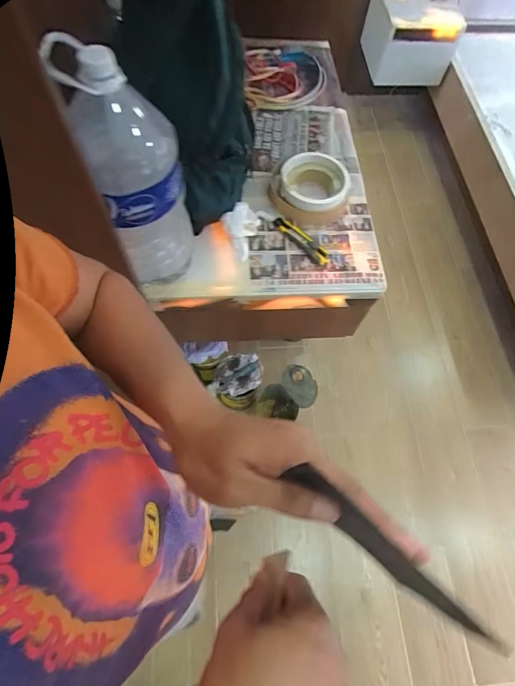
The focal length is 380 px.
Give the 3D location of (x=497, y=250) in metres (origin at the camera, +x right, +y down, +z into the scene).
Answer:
(1.132, -0.439, 1.797)

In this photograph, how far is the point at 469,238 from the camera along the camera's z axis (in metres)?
1.90

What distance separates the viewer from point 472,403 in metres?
1.63

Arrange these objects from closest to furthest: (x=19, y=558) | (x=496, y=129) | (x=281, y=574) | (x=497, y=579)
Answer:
(x=19, y=558), (x=281, y=574), (x=497, y=579), (x=496, y=129)

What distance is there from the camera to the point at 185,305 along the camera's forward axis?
32.12 inches

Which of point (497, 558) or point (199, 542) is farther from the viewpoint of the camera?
point (497, 558)

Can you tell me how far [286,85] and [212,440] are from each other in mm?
1192

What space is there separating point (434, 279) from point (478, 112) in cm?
80.4

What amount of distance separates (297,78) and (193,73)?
1.495 feet

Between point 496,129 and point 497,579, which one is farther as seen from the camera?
point 496,129

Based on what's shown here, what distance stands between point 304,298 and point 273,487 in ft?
2.09

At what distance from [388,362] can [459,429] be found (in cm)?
39.4

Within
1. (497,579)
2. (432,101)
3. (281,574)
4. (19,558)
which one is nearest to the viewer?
(19,558)

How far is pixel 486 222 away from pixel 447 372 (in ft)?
2.45

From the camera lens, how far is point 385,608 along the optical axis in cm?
130.5

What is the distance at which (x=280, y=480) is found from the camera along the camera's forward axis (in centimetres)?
23.8

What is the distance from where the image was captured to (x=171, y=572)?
0.36 meters

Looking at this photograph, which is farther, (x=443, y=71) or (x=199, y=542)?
(x=443, y=71)

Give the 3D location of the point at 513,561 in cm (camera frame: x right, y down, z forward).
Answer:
(94.3, 80.4, 140.1)

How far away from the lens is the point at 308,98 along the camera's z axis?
1072 mm

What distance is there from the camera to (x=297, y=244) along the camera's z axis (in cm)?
87.7

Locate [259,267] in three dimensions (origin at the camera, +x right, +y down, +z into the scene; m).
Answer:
(0.003, -0.169, 0.843)

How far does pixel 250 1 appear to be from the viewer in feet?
3.35
